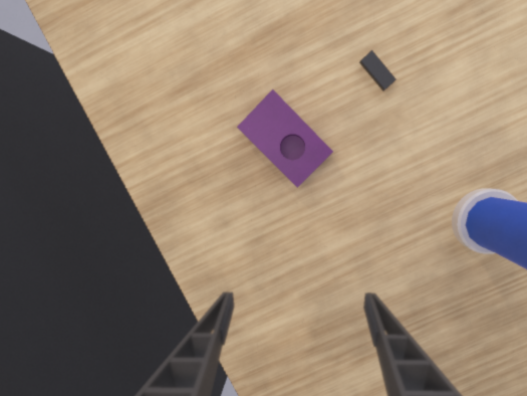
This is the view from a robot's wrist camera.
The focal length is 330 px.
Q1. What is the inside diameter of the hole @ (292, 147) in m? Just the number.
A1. 0.033

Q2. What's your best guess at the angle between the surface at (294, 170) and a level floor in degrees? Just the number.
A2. 0

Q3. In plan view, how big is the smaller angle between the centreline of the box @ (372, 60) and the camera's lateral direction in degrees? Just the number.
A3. 48

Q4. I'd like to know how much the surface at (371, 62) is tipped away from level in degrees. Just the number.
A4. 1

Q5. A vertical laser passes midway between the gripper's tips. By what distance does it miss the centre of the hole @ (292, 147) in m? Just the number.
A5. 0.083

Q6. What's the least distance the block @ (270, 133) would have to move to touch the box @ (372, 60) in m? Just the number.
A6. 0.107

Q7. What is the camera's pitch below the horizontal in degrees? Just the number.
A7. 82

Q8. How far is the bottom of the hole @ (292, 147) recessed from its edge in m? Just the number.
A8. 0.019

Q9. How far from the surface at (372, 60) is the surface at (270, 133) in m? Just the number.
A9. 0.167

